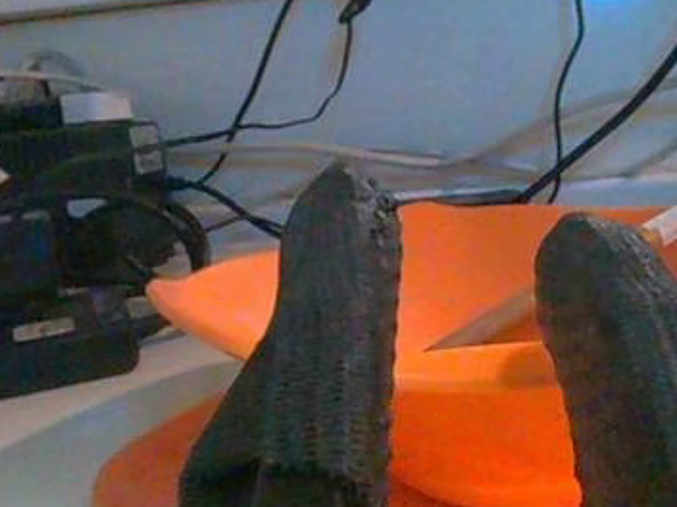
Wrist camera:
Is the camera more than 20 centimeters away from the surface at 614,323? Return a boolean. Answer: False
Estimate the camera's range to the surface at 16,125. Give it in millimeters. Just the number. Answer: 558
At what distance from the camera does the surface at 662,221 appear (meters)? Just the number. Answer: 0.25
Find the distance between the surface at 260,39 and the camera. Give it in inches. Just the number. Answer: 24
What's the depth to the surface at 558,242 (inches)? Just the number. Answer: 4
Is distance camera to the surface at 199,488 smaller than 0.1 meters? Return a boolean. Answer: True
